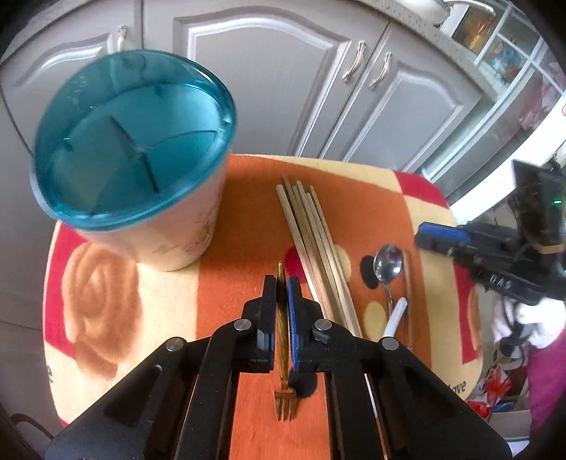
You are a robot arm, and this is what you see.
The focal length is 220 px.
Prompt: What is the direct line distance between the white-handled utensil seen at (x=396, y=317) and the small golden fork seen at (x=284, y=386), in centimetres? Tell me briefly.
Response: Roughly 13.0 centimeters.

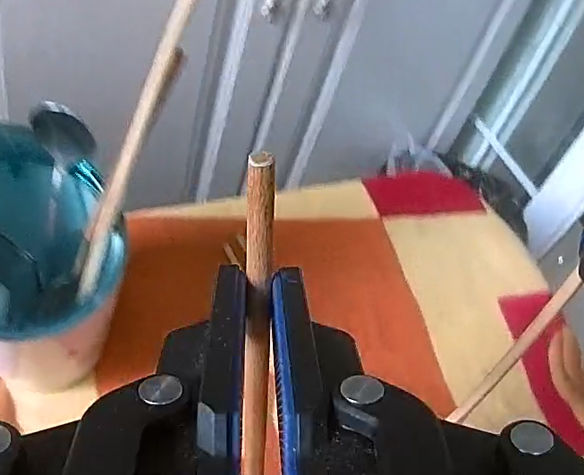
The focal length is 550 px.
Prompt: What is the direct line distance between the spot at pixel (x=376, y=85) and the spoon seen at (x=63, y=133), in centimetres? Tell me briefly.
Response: Roughly 61.1 centimeters.

